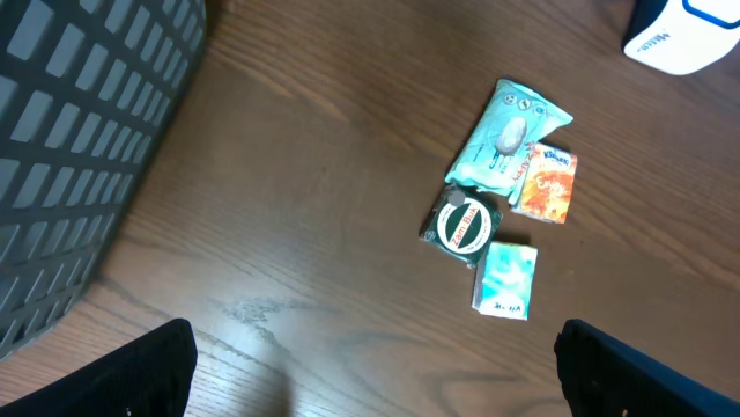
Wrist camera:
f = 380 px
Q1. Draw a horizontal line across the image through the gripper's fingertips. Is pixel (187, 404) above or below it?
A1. below

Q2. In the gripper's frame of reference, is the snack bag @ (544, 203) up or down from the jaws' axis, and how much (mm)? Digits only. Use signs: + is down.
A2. 90

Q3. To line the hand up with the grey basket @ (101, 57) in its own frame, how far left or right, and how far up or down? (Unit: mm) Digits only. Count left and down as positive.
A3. (156, -57)

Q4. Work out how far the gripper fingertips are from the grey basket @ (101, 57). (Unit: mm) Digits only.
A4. 229

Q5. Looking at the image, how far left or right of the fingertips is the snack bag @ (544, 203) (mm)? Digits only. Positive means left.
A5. -174

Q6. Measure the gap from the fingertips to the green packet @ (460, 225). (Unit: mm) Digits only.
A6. 296

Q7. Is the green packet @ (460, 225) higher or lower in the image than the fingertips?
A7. higher

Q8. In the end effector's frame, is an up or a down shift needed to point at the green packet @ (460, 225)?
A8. down

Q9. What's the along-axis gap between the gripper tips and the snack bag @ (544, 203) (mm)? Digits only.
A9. 275

